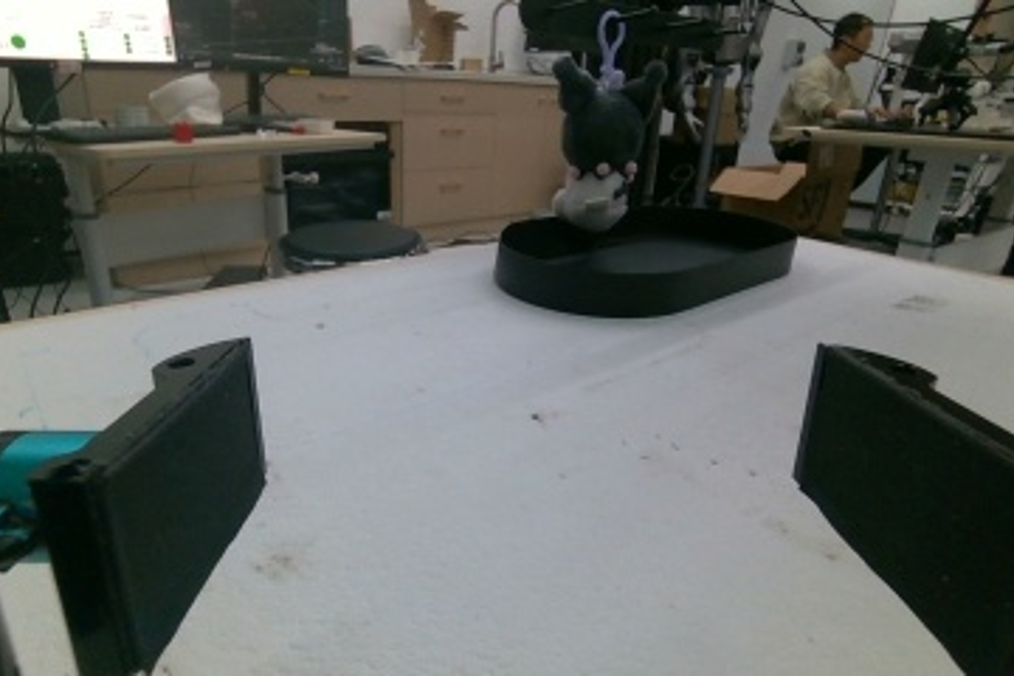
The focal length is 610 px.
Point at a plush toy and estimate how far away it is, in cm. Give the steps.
Pixel: (609, 105)
Edge pixels: (600, 230), (609, 78)
Size in the image = sqrt((609 - 600)^2 + (230 - 78)^2) = 152 px
True size: about 11.7 cm
Distance from the camera = focal length * true size / size in the image = 610 * 11.7 / 152 = 47.0 cm
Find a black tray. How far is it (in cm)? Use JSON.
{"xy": [640, 280], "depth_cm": 38.3}
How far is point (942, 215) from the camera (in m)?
2.09
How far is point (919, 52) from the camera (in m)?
2.17
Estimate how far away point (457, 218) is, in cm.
318.9
